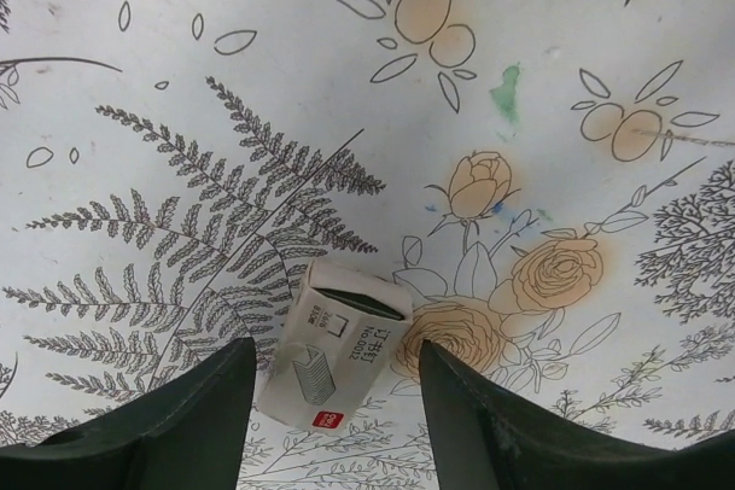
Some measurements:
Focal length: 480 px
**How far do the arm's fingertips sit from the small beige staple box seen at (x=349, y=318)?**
The small beige staple box seen at (x=349, y=318) is 0.9 inches away.

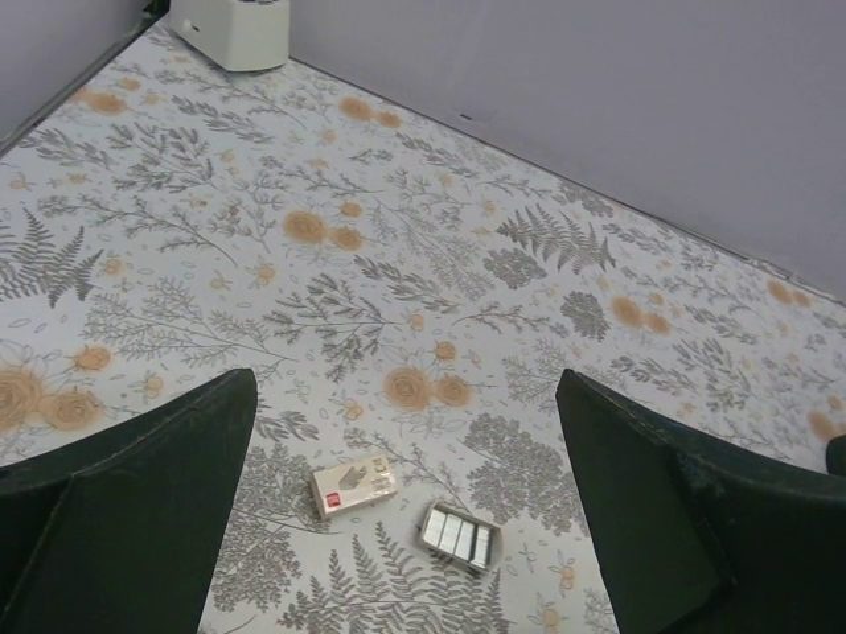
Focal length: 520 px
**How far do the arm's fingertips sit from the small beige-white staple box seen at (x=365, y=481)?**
The small beige-white staple box seen at (x=365, y=481) is 9.1 inches away.

